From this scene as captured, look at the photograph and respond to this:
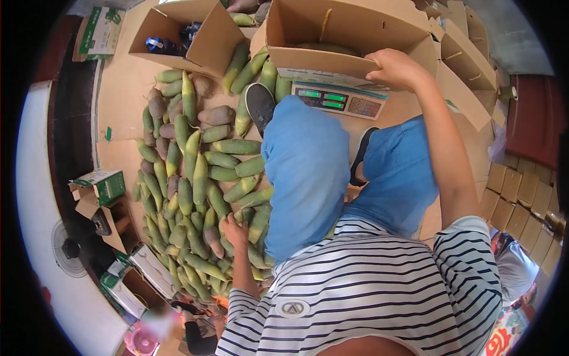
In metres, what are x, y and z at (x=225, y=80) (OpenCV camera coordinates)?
(-0.262, -0.349, 0.584)

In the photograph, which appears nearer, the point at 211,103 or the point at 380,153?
the point at 380,153

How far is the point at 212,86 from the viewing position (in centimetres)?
61.7

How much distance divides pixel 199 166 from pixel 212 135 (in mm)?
126

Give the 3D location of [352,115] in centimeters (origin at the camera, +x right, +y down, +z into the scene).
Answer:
(21.7, -22.0, 64.5)

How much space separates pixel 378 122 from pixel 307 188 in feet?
1.83

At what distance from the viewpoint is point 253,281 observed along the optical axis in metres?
0.44

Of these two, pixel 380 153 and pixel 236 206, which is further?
pixel 236 206

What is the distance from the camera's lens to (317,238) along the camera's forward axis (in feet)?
1.11

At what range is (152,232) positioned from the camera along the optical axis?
2.227 ft

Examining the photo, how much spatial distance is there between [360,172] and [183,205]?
0.71m

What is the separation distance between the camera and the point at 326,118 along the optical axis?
218mm

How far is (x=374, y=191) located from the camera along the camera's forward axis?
0.41 meters

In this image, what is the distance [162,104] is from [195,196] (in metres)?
0.42

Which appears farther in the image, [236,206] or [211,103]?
[236,206]

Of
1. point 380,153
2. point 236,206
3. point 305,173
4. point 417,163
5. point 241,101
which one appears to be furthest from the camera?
point 236,206

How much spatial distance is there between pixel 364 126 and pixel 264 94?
38.2 centimetres

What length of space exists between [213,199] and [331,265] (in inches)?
23.87

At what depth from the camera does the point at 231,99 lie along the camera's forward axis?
2.102ft

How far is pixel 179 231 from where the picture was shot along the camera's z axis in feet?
2.09

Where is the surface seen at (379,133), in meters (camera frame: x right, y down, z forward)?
(0.261, -0.125, 0.509)

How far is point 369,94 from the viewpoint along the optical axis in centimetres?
53.4

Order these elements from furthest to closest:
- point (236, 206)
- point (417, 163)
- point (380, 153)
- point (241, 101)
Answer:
point (236, 206), point (241, 101), point (380, 153), point (417, 163)
